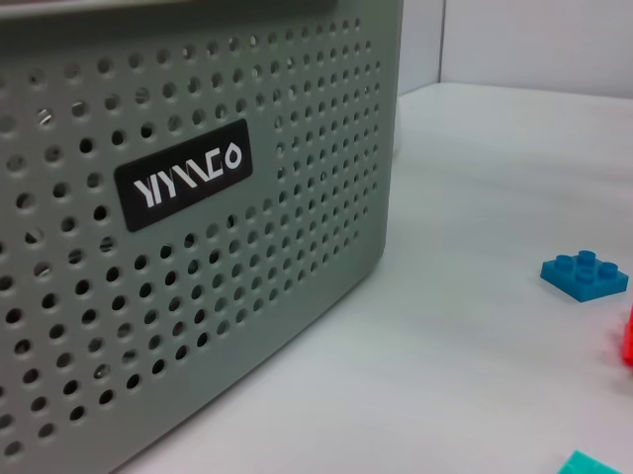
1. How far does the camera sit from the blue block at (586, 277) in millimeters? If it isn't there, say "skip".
320 mm
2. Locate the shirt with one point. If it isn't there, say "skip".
skip
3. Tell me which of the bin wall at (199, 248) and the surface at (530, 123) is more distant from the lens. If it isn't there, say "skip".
The surface at (530, 123)
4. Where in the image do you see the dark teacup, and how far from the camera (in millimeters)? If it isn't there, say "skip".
skip
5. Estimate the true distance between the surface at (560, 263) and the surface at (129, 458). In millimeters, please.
243 mm
